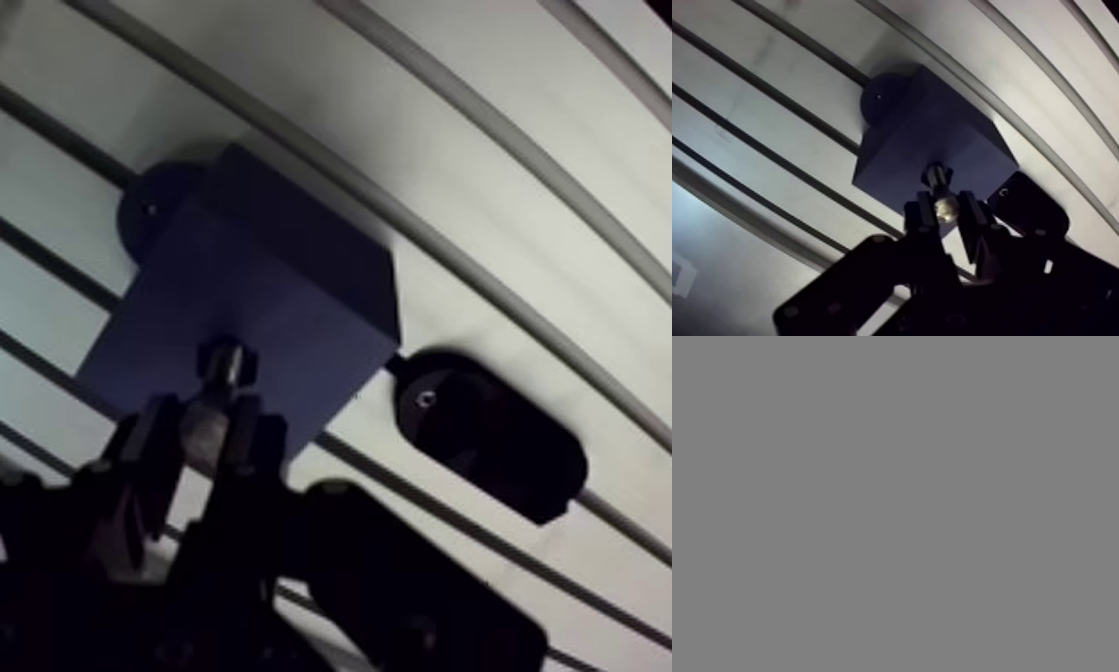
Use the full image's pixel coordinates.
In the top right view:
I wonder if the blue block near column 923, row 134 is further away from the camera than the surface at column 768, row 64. No.
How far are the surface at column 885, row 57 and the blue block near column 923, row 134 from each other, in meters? About 0.080 m, straight-line.
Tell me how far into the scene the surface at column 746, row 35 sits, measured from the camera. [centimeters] I'd say 22.9 cm.
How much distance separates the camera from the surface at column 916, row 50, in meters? Roughly 0.237 m.
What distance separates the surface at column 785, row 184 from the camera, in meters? It's 0.296 m away.
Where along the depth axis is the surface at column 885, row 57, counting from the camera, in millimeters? Close to 240 mm.
